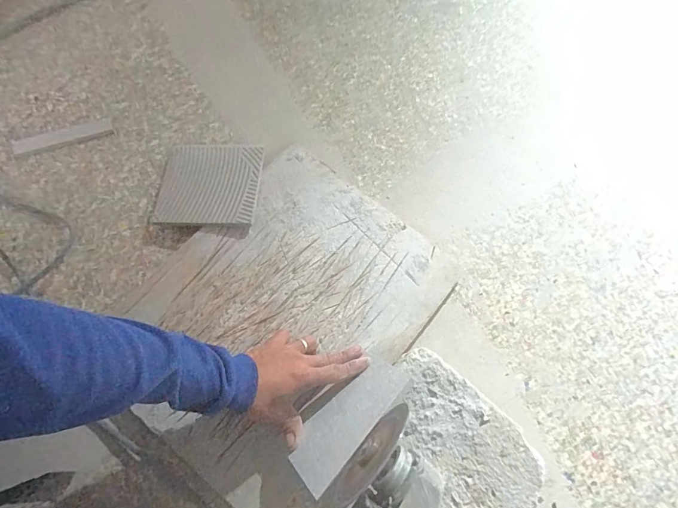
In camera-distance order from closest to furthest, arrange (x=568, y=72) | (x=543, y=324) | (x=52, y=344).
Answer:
(x=52, y=344)
(x=543, y=324)
(x=568, y=72)

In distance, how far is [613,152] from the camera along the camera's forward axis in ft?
2.21

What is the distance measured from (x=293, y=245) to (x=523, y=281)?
34.4cm

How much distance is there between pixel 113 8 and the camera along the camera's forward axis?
744 millimetres

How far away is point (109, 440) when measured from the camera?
19.65 inches

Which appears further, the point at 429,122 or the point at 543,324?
the point at 429,122

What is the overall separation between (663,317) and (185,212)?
71.0 cm

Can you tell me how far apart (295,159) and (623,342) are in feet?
1.80

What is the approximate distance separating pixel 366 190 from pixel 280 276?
0.20 meters

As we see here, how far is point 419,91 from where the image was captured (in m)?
0.70

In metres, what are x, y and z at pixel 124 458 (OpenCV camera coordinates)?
(-0.267, 0.255, 0.496)

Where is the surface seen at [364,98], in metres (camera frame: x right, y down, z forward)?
(0.044, -0.269, 0.692)

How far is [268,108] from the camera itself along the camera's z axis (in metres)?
0.68

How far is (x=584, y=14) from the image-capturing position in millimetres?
802

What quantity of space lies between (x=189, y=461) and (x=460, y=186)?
1.773 ft

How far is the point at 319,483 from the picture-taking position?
1.282 ft

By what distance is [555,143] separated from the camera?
671 millimetres

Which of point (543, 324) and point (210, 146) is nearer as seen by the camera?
point (543, 324)

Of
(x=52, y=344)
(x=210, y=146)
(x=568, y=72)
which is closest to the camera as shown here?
(x=52, y=344)

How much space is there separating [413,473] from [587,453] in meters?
0.33

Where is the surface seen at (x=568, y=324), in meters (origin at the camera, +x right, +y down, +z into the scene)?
(0.329, 0.101, 0.571)

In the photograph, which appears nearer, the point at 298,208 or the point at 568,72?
the point at 298,208

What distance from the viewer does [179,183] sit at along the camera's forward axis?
2.019ft
